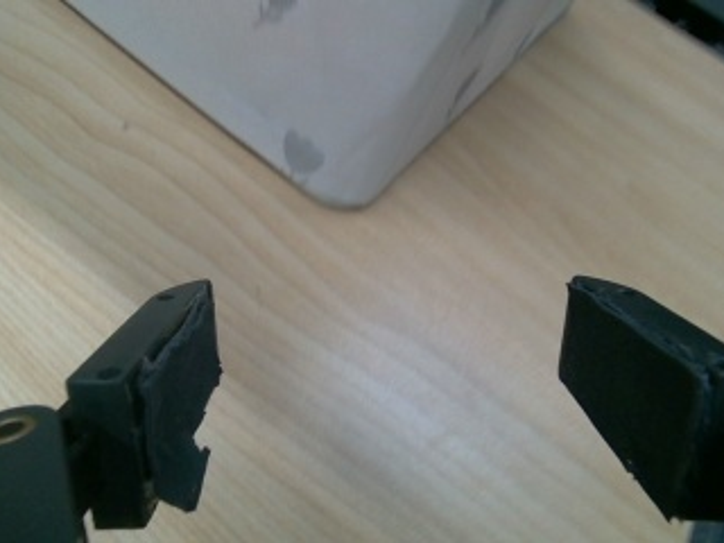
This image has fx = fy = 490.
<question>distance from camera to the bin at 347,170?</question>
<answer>Roughly 0.195 m from the viewpoint.</answer>
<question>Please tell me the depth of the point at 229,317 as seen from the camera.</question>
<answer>Around 0.186 m.</answer>
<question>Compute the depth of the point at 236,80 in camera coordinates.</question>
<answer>Maybe 0.190 m.</answer>
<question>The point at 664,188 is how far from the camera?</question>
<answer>Estimated at 0.286 m.</answer>
